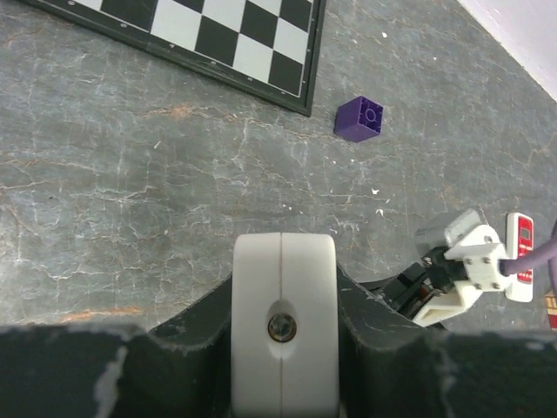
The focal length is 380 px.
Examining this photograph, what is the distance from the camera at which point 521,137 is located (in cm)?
61.6

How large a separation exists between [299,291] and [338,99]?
0.381 metres

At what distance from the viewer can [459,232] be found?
0.207m

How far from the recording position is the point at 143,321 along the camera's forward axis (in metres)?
0.295

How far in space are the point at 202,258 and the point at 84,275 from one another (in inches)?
3.49

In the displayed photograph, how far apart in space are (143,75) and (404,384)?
0.325 m

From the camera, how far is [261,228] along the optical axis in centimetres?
35.3

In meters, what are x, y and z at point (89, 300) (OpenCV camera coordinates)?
(-0.138, 0.067, 0.278)

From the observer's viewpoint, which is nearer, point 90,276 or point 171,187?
point 90,276

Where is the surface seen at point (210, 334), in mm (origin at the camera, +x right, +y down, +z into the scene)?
(-13, 23, 70)

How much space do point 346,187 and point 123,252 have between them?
235 mm

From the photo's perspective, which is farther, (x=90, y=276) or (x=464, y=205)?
(x=464, y=205)

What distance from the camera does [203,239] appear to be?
1.067 feet

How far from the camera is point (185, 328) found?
7.4 cm

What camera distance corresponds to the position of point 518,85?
62.6 centimetres

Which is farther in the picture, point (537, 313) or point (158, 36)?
point (537, 313)

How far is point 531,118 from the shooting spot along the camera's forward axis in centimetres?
63.9

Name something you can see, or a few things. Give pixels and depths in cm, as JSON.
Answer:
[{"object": "white remote control", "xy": [520, 244], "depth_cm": 55.2}]
